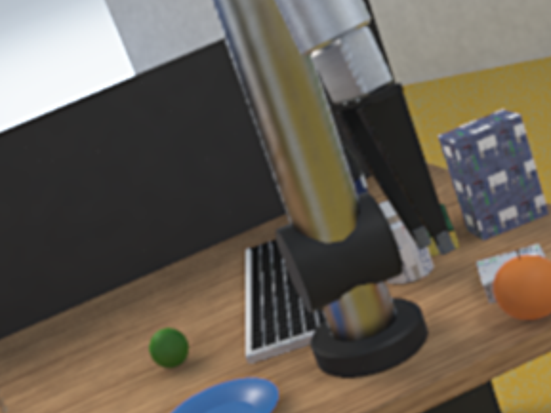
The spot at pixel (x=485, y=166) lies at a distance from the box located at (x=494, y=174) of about two centimetres.
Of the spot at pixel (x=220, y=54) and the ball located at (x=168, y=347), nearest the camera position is the ball located at (x=168, y=347).
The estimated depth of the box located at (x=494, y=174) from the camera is one hundred thirty-four centimetres.
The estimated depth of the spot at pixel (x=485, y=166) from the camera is one hundred thirty-four centimetres.
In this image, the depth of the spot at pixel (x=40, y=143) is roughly one hundred sixty-six centimetres.
